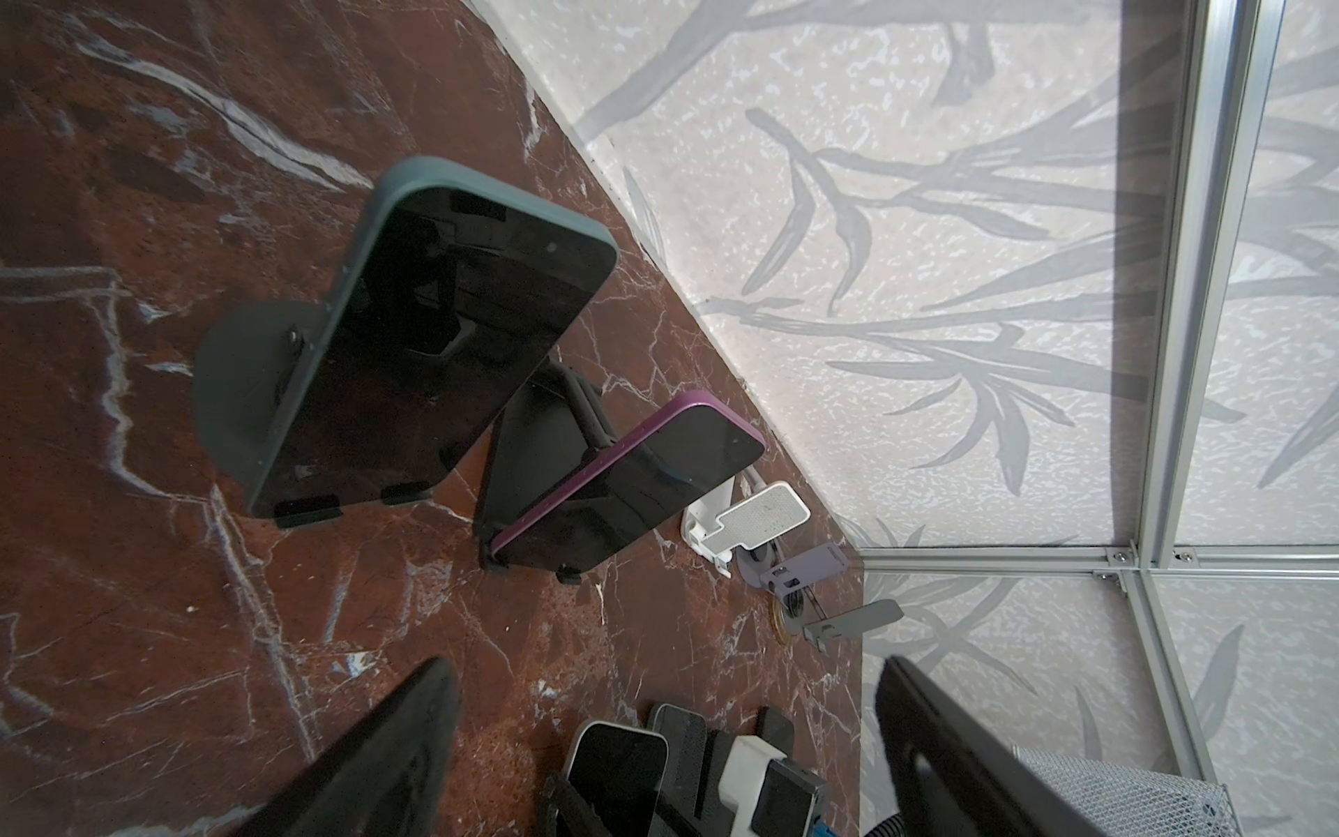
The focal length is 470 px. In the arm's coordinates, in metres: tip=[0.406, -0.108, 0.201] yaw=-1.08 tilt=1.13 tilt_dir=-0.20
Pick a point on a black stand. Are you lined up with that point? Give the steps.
Black stand: at (535, 434)
Where the gripper would land, going straight down: (305, 630)
Offset right in the image ≈ 0.105 m
Offset up in the image ≈ 0.103 m
Image right, in the arm's axes = (cos(yaw), sin(yaw)) = (cos(-1.08), sin(-1.08)) = (0.471, -0.882)
Image up, in the arm's axes = (-sin(yaw), cos(yaw)) = (0.882, 0.471)
Move = offset right * image right + offset up * image up = 0.105 * (0.471, -0.882) + 0.103 * (0.882, 0.471) = (0.140, -0.044) m
Goal = tip + move = (0.406, -0.108) + (0.140, -0.044) = (0.546, -0.152) m
Length of the move = sqrt(0.140^2 + (-0.044)^2) = 0.147 m
Lined up (within 0.02 m)? 0.147 >= 0.02, so no
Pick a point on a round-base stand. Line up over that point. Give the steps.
Round-base stand: at (232, 391)
Where the gripper would land, going straight down: (305, 630)
Offset right in the image ≈ -0.043 m
Offset up in the image ≈ 0.089 m
Image right, in the arm's axes = (cos(yaw), sin(yaw)) = (cos(-1.08), sin(-1.08)) = (0.471, -0.882)
Image up, in the arm's axes = (-sin(yaw), cos(yaw)) = (0.882, 0.471)
Move = offset right * image right + offset up * image up = -0.043 * (0.471, -0.882) + 0.089 * (0.882, 0.471) = (0.058, 0.080) m
Goal = tip + move = (0.406, -0.108) + (0.058, 0.080) = (0.464, -0.028) m
Length of the move = sqrt(0.058^2 + 0.080^2) = 0.099 m
Lined up before moving (within 0.02 m)? 0.099 >= 0.02, so no
